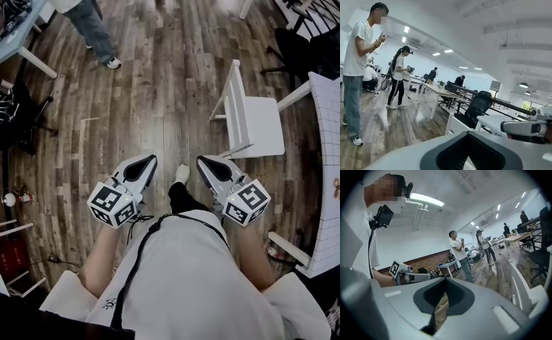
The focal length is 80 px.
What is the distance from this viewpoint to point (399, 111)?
203.3 cm

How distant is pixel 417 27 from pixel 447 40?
3.144ft

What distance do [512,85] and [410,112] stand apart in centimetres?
642.5

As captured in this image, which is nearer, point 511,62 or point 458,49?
point 458,49

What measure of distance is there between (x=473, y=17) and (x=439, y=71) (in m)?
4.075

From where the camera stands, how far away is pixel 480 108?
1.735m

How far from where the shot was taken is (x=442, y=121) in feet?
7.259

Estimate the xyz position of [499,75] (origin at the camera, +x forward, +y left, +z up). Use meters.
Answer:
(4.513, -3.225, 0.605)

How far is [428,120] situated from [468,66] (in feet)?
14.818

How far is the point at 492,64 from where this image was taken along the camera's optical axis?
12.984 ft

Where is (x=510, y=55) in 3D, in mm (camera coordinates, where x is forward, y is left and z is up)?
(3756, -3550, 1776)

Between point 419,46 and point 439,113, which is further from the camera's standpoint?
point 419,46

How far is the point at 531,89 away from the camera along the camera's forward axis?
4.186m

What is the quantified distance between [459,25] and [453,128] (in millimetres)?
3189

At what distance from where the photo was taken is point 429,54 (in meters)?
5.971

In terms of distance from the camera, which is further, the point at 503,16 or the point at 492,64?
the point at 492,64

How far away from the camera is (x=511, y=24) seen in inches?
79.79

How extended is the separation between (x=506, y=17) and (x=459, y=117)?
3.352 meters

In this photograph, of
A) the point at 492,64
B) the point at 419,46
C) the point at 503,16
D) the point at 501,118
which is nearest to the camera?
the point at 501,118

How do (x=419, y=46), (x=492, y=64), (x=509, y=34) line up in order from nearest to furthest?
(x=509, y=34)
(x=492, y=64)
(x=419, y=46)

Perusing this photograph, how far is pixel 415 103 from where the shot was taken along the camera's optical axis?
2998mm

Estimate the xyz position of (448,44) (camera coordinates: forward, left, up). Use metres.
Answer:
(2.618, -0.055, 1.315)

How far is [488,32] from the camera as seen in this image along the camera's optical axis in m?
2.893
